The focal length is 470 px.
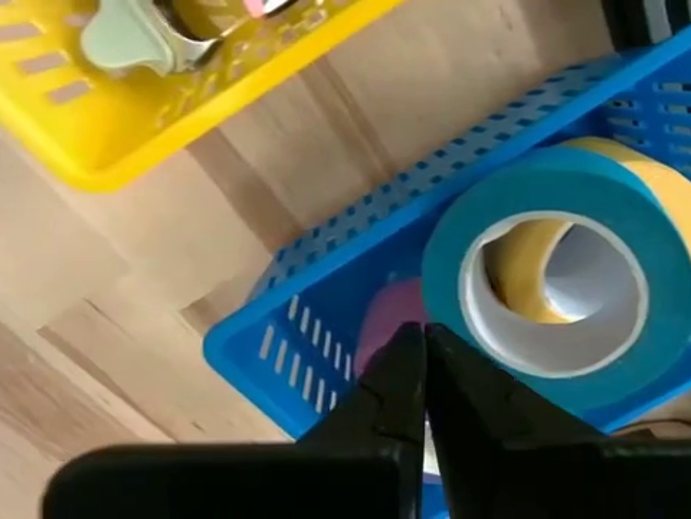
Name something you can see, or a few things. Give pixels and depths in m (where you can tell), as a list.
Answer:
- yellow tape roll (671, 195)
- purple tape roll (387, 320)
- blue tape roll (565, 281): 0.130 m

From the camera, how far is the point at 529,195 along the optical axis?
0.351 ft

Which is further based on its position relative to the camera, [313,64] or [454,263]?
[313,64]

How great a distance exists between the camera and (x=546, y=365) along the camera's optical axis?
0.404 ft

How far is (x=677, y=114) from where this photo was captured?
4.86 inches

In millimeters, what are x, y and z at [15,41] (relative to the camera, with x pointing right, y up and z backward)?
(-67, 44, -100)

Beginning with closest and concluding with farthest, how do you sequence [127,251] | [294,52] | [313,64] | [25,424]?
[294,52] < [313,64] < [127,251] < [25,424]

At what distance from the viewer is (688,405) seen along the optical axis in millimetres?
233

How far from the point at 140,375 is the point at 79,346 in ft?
0.081

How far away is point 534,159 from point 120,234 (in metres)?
0.136

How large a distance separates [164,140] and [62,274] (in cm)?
10.2

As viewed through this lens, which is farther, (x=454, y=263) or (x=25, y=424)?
(x=25, y=424)

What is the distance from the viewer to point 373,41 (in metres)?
0.144

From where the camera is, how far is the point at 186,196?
6.34 inches

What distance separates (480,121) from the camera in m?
0.159

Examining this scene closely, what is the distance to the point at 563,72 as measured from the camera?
0.465ft

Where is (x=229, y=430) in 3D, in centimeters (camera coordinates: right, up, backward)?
(-5.2, -7.7, -21.5)

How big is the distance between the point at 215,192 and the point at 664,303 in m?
0.138
